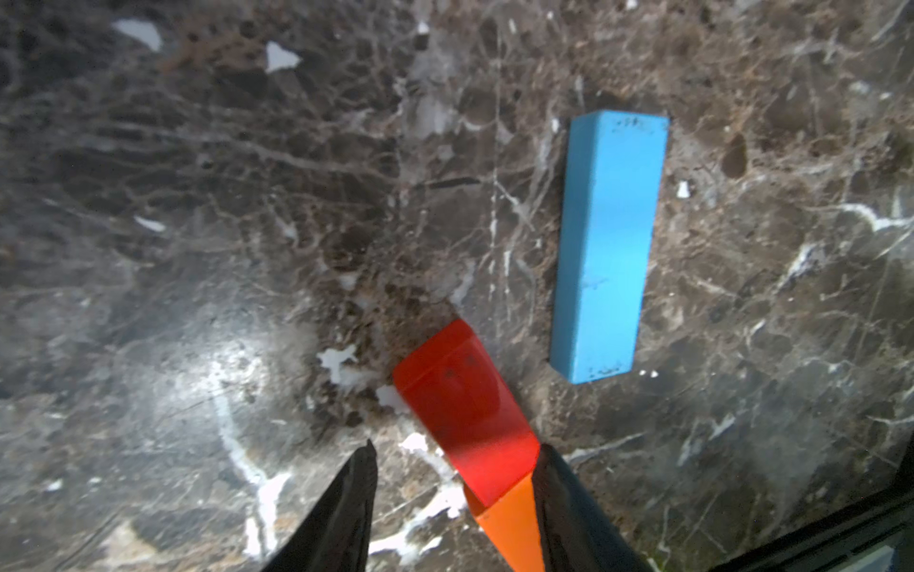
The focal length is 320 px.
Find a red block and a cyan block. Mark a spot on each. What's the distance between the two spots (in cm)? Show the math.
Red block: pixel (449, 382), depth ~ 10.1 cm
Cyan block: pixel (617, 144), depth ~ 10.0 cm
Difference in the image plane ~ 8.7 cm
Depth difference = 10.1 - 10.0 = 0.1 cm
Straight-line distance = sqrt(difference in the image plane**2 + depth difference**2) = sqrt(8.7**2 + 0.1**2) = 8.7 cm
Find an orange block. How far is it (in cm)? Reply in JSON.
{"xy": [509, 523], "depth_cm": 12.3}
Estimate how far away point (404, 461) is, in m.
0.120
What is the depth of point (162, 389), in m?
0.089
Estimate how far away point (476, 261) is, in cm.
11.0
